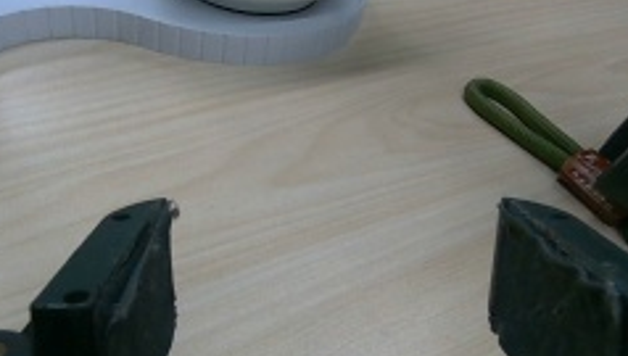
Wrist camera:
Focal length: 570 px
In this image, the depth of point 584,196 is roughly 23.7cm.
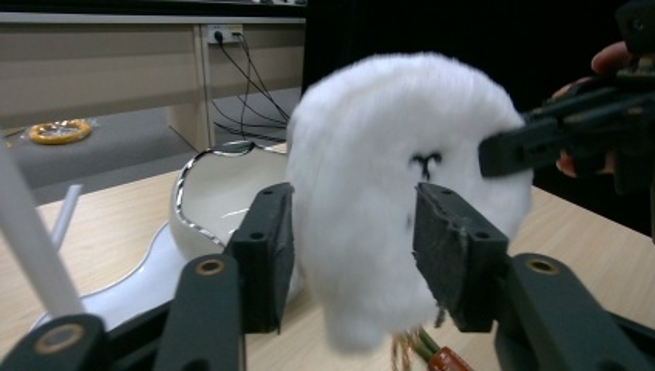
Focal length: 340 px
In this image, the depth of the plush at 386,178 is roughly 13.7cm.
